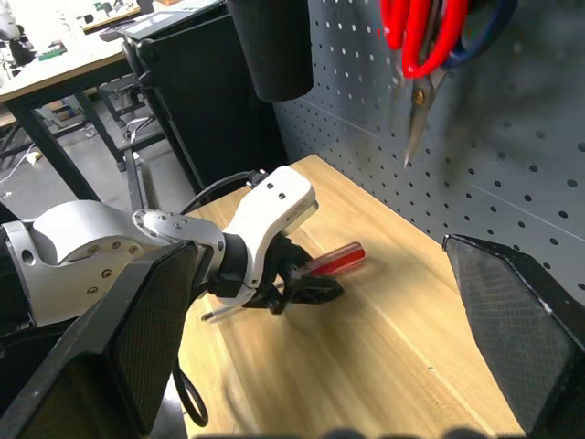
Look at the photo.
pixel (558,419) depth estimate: 6.4 cm.
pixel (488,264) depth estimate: 8.3 cm.
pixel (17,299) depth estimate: 18.8 cm.
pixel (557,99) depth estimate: 20.0 cm.
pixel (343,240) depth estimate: 42.3 cm.
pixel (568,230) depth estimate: 23.3 cm.
